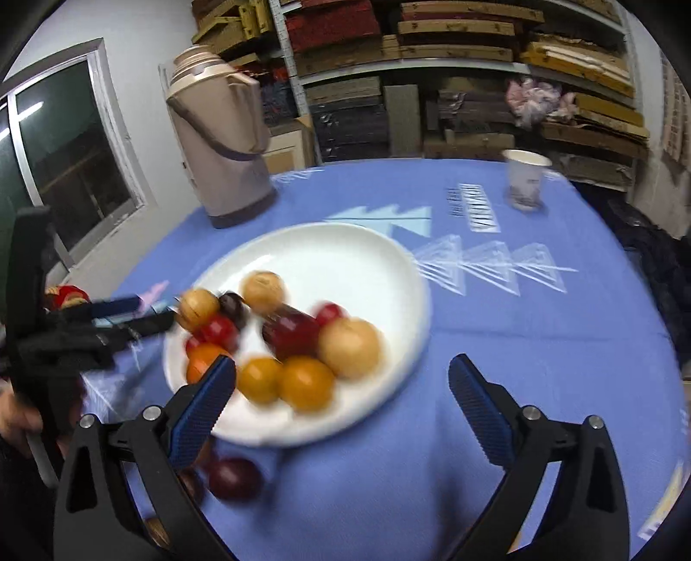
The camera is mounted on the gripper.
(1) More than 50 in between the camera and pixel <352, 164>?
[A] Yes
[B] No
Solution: [B]
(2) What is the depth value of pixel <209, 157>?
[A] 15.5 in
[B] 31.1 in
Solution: [A]
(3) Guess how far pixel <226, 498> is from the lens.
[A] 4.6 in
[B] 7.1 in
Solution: [A]
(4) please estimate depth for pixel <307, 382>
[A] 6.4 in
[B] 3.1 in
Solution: [A]
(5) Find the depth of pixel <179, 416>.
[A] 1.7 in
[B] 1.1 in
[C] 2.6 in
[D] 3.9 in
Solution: [C]
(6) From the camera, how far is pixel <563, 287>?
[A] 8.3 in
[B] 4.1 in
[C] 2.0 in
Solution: [A]
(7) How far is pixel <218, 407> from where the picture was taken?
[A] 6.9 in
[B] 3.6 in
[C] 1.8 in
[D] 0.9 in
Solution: [B]
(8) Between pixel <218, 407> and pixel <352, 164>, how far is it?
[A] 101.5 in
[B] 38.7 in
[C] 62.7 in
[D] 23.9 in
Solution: [D]
